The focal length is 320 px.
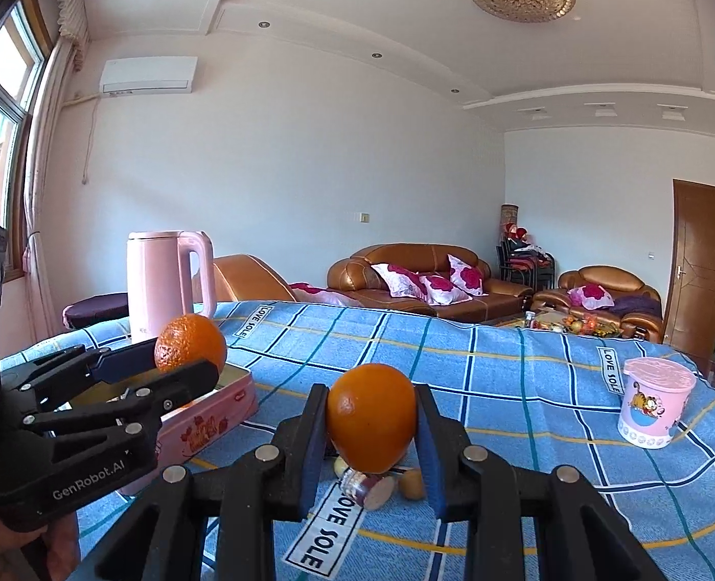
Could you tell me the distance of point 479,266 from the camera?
11.376ft

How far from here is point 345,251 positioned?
291.8cm

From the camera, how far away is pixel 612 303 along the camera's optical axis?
2.43 meters

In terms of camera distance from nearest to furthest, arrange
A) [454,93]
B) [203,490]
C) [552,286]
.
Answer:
[203,490] < [454,93] < [552,286]

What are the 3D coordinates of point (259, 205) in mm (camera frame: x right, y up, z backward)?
(-799, 702, -2427)

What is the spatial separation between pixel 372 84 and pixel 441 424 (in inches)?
138.28

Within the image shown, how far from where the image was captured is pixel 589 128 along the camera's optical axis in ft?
9.71

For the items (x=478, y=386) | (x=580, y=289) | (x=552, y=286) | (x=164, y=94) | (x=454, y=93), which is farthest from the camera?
(x=552, y=286)

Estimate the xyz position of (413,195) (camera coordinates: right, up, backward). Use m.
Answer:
(0.598, 1.039, -3.274)

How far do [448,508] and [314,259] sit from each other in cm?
275.5

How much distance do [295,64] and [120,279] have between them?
2.37 metres

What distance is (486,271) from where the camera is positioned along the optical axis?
11.542 feet

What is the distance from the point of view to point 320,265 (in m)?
2.81

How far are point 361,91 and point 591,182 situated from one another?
3.08 m

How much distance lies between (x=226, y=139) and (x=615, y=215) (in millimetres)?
4319

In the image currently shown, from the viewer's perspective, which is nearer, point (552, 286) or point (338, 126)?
point (338, 126)

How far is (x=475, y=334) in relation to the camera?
0.46 metres

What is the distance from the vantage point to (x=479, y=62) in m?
2.47

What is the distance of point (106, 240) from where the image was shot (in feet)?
5.79

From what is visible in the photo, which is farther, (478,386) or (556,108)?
(556,108)

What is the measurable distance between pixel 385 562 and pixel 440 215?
366.9 centimetres

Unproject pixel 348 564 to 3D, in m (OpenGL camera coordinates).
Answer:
(-0.008, -0.175, -0.144)

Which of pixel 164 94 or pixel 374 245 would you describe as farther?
pixel 374 245
